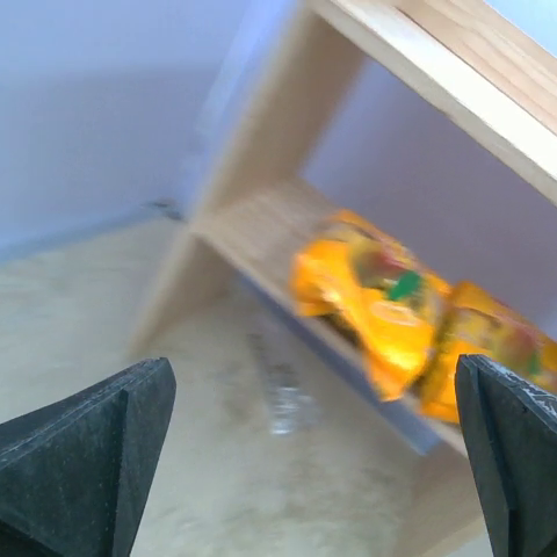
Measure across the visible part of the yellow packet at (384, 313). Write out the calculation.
Physical size ≈ 12.7 cm
Edge pixels: (309, 244), (427, 353)
Size in pixels = √((427 - 309)² + (353 - 244)²) = 161 px
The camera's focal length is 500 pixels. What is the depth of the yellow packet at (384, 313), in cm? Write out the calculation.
Depth = focal length × physical size / size in pixels = 500 × 12.7 / 161 = 39.4 cm
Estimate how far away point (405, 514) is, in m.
0.621
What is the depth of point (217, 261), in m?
0.576
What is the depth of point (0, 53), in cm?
42.1
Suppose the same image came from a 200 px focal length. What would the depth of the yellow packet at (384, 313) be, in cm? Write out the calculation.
Depth = focal length × physical size / size in pixels = 200 × 12.7 / 161 = 15.8 cm
